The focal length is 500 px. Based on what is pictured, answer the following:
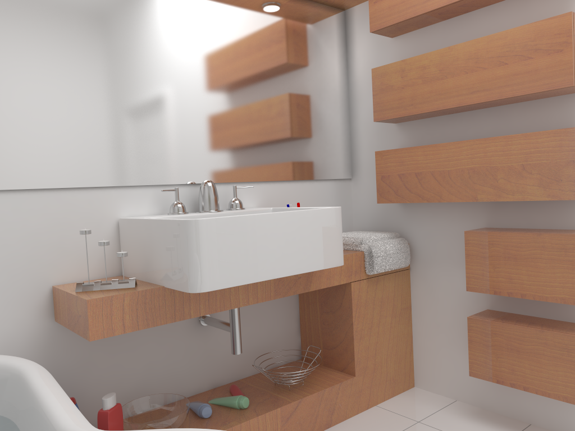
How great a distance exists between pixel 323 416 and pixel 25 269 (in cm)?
127

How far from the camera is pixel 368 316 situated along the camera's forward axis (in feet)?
7.29

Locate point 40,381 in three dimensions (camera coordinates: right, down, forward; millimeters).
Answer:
(-591, 398, 1189)

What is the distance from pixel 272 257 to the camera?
1632 millimetres

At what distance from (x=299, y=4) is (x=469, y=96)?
0.98 metres

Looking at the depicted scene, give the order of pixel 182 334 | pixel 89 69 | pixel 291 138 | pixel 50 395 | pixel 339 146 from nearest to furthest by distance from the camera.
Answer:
pixel 50 395, pixel 89 69, pixel 182 334, pixel 291 138, pixel 339 146

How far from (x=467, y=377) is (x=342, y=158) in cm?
121

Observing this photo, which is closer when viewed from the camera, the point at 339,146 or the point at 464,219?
the point at 464,219

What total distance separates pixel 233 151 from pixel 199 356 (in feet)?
2.90

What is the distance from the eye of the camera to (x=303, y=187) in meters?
2.45

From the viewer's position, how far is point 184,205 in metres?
2.03

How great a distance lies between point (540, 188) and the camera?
5.79 feet

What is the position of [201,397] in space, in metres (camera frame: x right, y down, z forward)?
(-0.35, 0.74, 2.04)

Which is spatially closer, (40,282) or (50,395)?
(50,395)

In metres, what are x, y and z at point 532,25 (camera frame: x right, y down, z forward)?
(0.86, -0.67, 1.75)

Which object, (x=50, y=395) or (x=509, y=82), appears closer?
(x=50, y=395)

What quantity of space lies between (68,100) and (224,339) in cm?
114

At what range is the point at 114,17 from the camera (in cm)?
184

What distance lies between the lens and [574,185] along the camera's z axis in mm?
1679

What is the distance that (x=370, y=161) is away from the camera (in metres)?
2.56

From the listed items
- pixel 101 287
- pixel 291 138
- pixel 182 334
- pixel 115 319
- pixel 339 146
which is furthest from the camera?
pixel 339 146

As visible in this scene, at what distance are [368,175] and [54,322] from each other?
5.26 ft

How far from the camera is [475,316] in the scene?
79.4 inches
